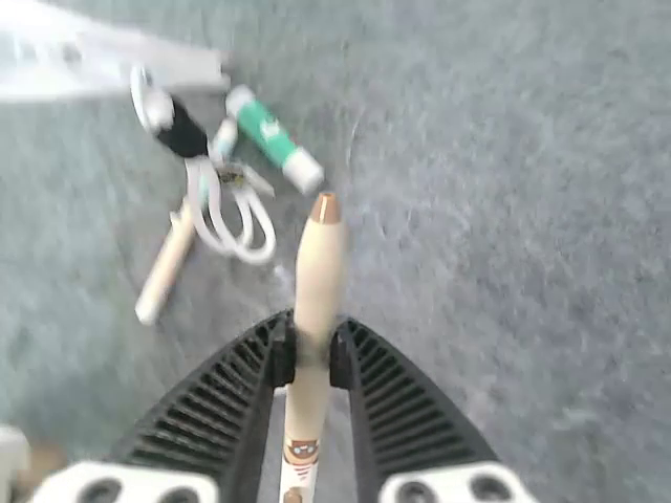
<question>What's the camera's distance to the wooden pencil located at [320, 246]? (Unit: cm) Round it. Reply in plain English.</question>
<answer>The z-distance from the camera to the wooden pencil located at [320, 246] is 12 centimeters.</answer>
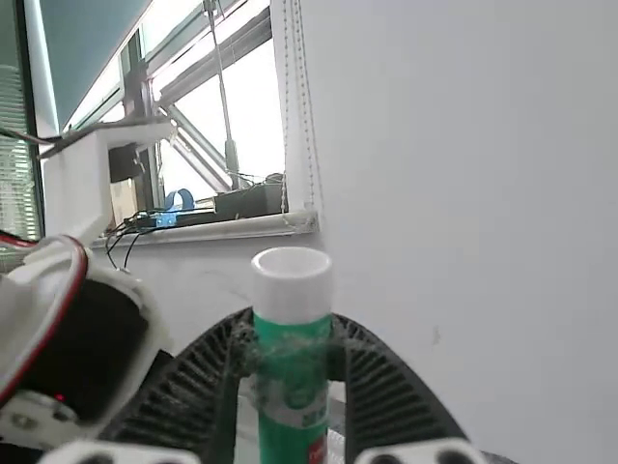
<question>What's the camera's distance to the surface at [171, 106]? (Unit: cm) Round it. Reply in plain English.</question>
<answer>The z-distance from the camera to the surface at [171, 106] is 122 centimeters.</answer>
